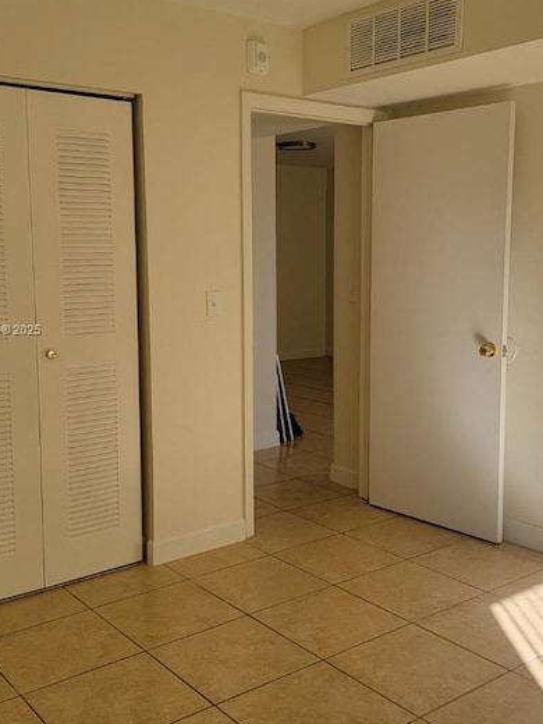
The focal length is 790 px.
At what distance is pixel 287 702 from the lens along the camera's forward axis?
2511 mm

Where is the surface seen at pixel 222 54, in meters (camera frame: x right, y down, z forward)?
(-0.22, -1.37, 3.49)

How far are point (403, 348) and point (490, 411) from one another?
59 centimetres

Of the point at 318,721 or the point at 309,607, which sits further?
the point at 309,607

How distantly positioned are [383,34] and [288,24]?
1.83ft

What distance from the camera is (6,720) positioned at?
246 cm

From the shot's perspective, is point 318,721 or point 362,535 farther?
point 362,535

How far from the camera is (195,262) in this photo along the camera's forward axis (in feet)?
11.6

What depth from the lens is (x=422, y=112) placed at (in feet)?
13.2

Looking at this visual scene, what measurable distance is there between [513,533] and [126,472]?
1.84 meters

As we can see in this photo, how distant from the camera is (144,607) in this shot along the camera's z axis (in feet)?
10.5

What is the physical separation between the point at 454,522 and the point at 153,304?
182cm

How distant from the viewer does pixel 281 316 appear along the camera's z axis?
31.3 feet

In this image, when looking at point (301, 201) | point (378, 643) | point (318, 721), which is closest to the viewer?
point (318, 721)

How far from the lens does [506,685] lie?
8.43 feet

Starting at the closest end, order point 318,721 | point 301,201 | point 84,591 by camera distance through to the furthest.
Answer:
1. point 318,721
2. point 84,591
3. point 301,201

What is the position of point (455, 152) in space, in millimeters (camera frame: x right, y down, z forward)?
(866, -984, 3651)

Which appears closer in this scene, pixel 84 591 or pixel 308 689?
pixel 308 689

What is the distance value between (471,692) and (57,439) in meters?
1.85

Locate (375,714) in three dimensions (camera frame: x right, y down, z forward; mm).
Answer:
(315, 1064, 2430)

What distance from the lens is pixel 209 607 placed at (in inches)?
125

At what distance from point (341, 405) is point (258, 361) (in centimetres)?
103

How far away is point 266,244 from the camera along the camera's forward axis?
550 cm
